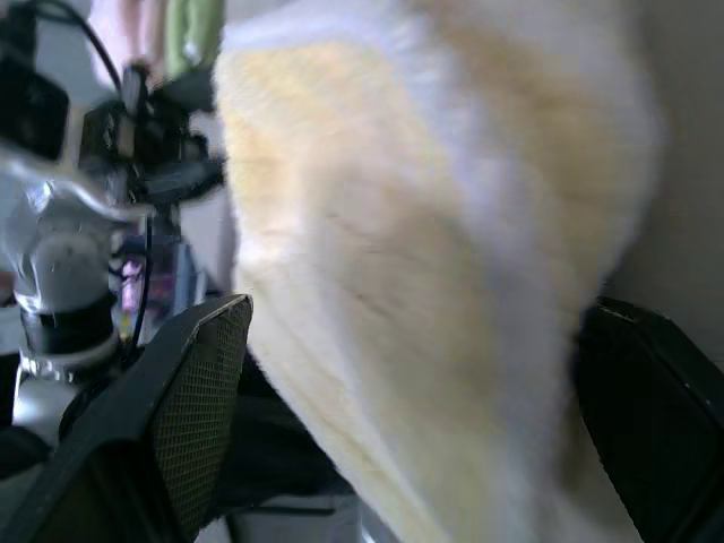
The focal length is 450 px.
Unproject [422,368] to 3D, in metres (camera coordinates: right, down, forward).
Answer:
(0.013, 0.019, 0.086)

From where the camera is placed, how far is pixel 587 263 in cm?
7.6

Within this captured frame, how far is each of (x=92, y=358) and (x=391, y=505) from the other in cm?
31.4

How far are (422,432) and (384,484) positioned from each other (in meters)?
0.021

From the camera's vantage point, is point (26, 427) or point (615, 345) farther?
point (26, 427)

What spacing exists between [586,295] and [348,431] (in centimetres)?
6.3

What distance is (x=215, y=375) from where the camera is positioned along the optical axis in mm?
81

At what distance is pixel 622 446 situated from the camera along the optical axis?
0.074m

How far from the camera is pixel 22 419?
0.315 metres

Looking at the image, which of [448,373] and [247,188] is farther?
[247,188]

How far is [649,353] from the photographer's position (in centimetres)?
6.8

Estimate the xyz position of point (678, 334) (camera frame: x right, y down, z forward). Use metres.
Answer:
(0.049, 0.010, 0.068)

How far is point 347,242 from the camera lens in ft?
0.321

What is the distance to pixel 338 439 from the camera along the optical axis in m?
0.112

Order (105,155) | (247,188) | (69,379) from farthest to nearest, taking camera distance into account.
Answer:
(69,379)
(105,155)
(247,188)

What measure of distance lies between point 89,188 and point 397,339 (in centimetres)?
21.3

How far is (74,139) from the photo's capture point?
220mm

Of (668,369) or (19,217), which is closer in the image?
(668,369)

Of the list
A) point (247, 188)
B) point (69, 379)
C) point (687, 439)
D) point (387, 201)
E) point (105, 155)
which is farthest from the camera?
point (69, 379)

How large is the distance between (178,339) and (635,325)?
73mm

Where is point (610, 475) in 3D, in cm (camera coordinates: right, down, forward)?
(4.3, 3.5, 7.6)

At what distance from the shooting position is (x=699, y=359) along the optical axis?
0.066 meters

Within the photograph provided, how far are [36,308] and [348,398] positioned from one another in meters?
0.296
